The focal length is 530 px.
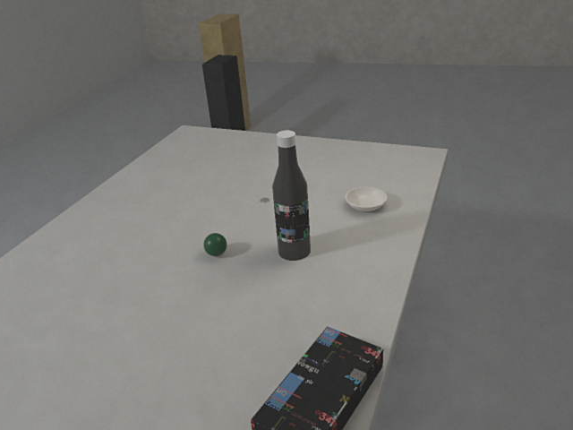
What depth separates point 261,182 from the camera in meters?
1.22

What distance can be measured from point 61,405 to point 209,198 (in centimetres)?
55.7

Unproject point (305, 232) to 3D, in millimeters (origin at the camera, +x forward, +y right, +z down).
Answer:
(932, 34, 30)

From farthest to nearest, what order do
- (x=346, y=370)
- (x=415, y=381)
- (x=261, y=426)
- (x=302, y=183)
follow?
(x=415, y=381), (x=302, y=183), (x=346, y=370), (x=261, y=426)

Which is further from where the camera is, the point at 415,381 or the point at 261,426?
the point at 415,381

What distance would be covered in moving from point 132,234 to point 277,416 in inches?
22.19

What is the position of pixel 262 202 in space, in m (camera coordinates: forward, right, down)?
(1.135, -0.051, -0.028)

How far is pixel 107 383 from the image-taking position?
738 millimetres

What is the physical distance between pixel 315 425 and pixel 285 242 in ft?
1.24

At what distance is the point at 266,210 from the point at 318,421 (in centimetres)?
55.7

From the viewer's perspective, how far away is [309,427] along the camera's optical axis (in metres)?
0.61

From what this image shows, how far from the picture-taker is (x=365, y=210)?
3.484 feet

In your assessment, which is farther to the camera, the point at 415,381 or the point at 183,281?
the point at 415,381

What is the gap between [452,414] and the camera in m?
1.42

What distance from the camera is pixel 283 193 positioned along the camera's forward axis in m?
0.88

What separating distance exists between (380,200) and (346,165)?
0.20m

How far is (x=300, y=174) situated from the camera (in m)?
0.88

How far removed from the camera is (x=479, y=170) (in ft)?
8.47

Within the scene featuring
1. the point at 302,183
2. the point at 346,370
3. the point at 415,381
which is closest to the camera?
the point at 346,370

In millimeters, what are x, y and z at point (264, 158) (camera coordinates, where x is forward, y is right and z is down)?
(1327, -55, -142)

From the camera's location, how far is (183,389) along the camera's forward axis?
2.362ft

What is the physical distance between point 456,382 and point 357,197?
2.384 ft
